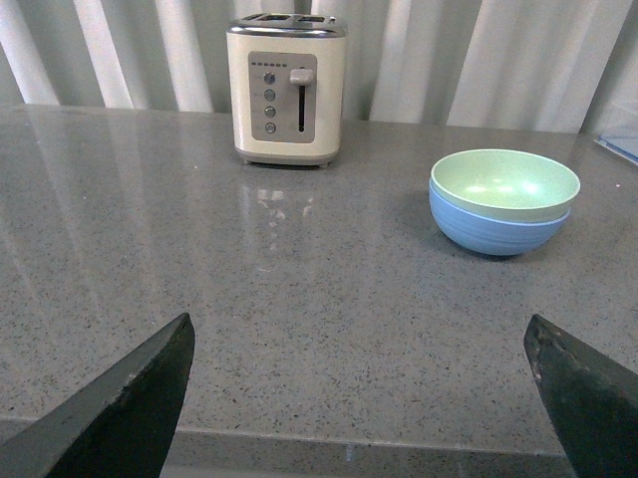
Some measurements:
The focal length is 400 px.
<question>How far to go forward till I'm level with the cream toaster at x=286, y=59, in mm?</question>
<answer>442mm ahead.</answer>
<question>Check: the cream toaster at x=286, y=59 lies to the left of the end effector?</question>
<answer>yes</answer>
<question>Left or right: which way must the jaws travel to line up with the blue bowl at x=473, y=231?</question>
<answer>Going by the photo, right.</answer>
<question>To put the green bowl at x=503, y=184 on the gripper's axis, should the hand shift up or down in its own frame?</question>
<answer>Shift down.</answer>
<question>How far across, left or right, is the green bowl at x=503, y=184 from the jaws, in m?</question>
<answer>Just about 0.198m to the right.</answer>
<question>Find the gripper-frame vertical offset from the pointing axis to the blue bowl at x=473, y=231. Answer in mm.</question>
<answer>You'd move 101mm down.</answer>
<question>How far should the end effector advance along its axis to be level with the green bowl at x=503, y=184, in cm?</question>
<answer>Around 33.9cm forward.</answer>
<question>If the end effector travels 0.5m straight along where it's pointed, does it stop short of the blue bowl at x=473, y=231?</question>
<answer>no</answer>
